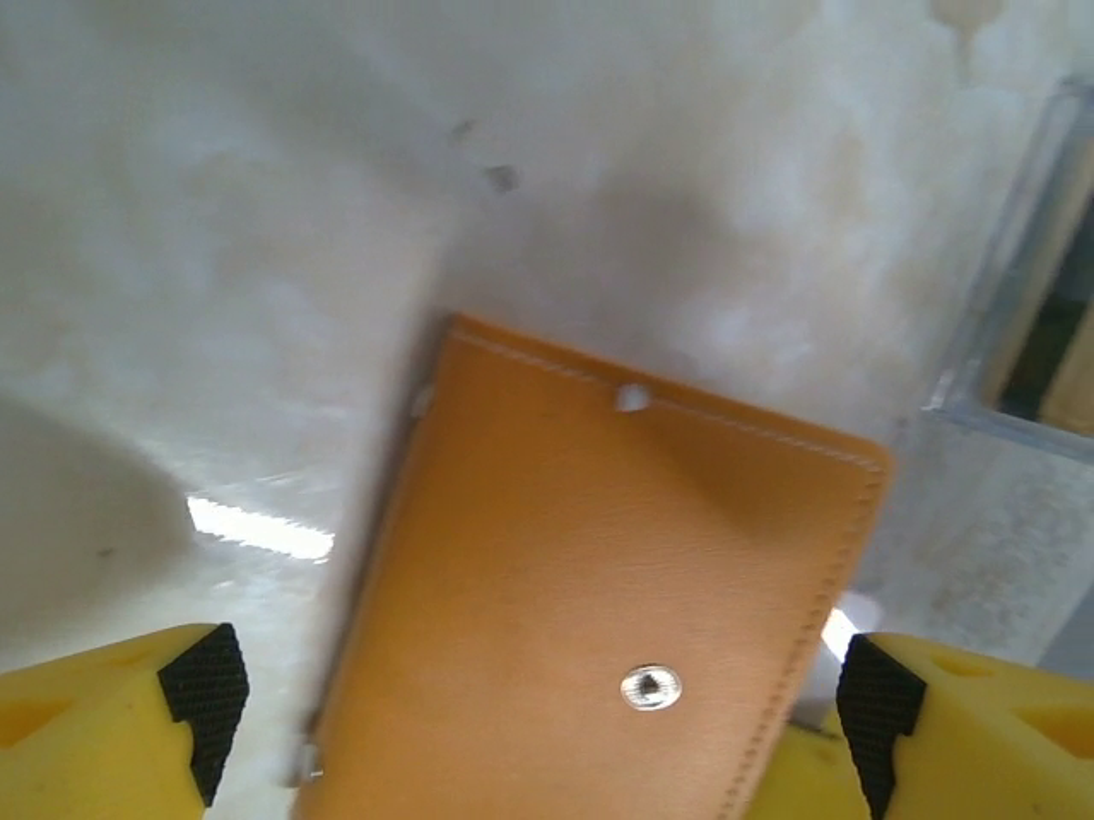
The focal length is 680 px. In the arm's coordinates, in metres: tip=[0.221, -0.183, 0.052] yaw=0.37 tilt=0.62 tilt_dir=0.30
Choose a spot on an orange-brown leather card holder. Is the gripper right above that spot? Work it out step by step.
Orange-brown leather card holder: at (599, 520)
Spot straight below the gripper: (450, 558)
Gap right in the image ≈ 0.021 m
Gap up in the image ≈ 0.007 m
Image right, in the arm's axes = (cos(yaw), sin(yaw)) = (cos(0.37), sin(0.37)) = (0.932, 0.362)
Image up, in the arm's axes = (-sin(yaw), cos(yaw)) = (-0.362, 0.932)
Move = gap right · image right + gap up · image up = 0.021 · (0.932, 0.362) + 0.007 · (-0.362, 0.932) = (0.017, 0.014) m
Goal = tip + move = (0.221, -0.183) + (0.017, 0.014) = (0.238, -0.169) m
Length of the move = √(0.017² + 0.014²) = 0.022 m
Lined up (within 0.02 m)? 0.022 ≥ 0.02, so no
